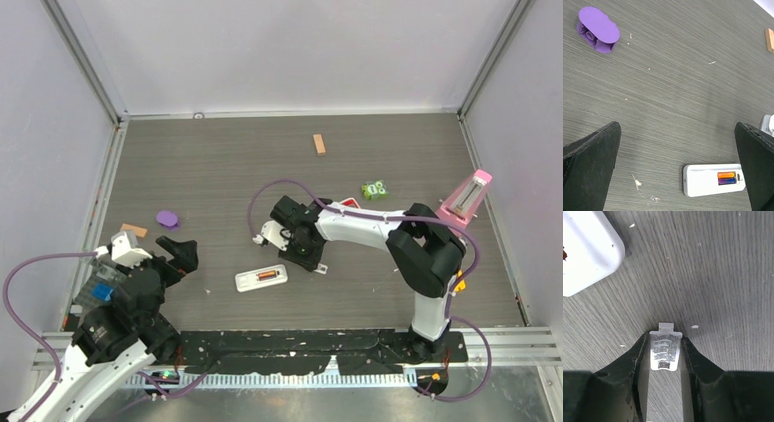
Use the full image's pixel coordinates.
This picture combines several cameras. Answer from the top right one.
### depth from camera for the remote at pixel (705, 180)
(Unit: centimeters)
31.9 centimetres

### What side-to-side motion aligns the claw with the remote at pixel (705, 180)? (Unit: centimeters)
3.8 centimetres to the right

